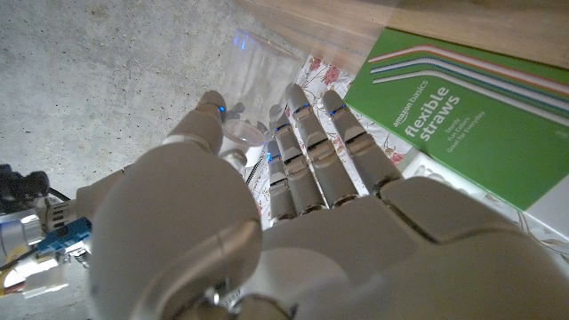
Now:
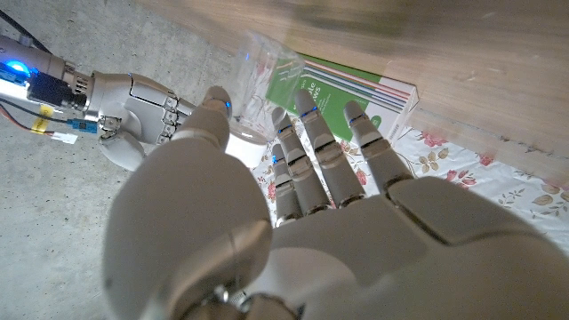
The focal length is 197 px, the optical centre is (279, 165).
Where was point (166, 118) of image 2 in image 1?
hidden
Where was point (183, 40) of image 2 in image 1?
[238, 20]
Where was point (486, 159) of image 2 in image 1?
out of view
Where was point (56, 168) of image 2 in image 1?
[104, 142]
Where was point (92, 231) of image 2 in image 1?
hidden
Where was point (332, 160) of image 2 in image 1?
moved
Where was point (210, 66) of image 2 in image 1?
hidden
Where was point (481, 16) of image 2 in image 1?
out of view
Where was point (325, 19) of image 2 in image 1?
out of view
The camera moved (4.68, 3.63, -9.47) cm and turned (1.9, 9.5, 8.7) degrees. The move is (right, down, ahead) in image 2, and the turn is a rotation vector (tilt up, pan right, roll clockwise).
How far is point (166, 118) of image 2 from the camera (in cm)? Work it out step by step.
In image 1: hidden, so can't triangulate
Estimated depth: about 31.8 cm
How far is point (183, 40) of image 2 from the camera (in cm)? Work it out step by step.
In image 1: (238, 20)
Lens distortion: small, but non-square pixels can throw off triangulation
Estimated depth: about 71.2 cm
